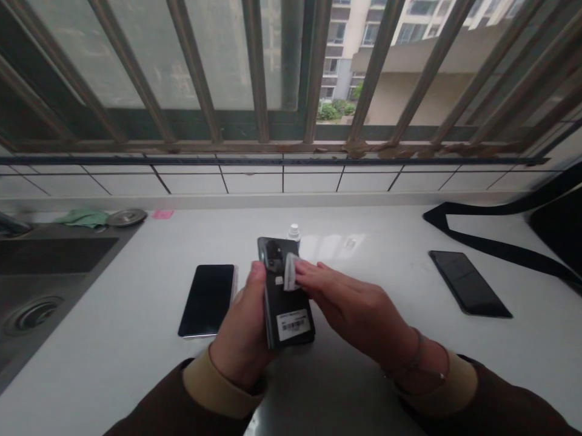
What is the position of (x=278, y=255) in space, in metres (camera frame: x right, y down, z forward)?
(-0.017, 0.067, 0.259)

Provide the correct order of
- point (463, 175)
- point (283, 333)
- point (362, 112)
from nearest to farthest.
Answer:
point (283, 333)
point (362, 112)
point (463, 175)

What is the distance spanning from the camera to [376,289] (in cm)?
23.2

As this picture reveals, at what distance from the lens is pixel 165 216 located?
0.518m

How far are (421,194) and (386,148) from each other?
23.0cm

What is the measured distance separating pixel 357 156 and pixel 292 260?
36.5 centimetres

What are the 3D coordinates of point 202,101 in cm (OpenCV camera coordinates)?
(-16.3, -28.6, 35.8)

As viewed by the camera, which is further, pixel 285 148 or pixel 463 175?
pixel 463 175

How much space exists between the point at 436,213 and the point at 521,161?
25.1cm

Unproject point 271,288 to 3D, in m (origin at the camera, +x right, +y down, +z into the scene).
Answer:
(-0.023, 0.111, 0.227)

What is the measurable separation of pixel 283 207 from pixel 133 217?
1.290 ft

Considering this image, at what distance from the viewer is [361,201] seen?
0.549 metres

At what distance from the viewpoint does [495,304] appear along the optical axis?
0.337 m

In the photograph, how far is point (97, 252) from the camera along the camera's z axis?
16.16 inches

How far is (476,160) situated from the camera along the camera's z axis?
19.12 inches

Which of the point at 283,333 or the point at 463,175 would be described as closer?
the point at 283,333

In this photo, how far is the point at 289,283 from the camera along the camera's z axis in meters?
0.237

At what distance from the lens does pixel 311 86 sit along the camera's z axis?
0.355 metres

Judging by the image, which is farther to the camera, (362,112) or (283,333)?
(362,112)

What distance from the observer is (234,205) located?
0.539 meters

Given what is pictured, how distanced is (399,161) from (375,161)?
6.1 centimetres

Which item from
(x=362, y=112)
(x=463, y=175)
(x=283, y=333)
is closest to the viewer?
(x=283, y=333)

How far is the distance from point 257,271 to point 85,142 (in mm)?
523
